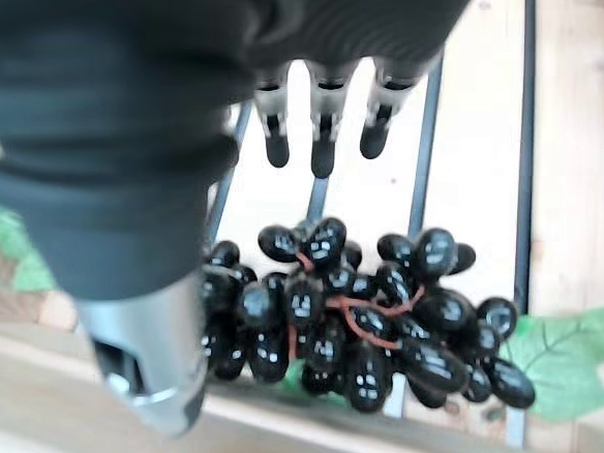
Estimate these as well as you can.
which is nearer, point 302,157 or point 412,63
point 412,63

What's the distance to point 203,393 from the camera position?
0.084 meters

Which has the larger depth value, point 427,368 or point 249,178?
point 249,178

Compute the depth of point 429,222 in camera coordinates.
0.232 meters

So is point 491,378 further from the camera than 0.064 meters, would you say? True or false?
true

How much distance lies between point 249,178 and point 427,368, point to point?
0.170 meters

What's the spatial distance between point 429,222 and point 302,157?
0.102 meters

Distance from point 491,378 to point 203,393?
0.137 meters

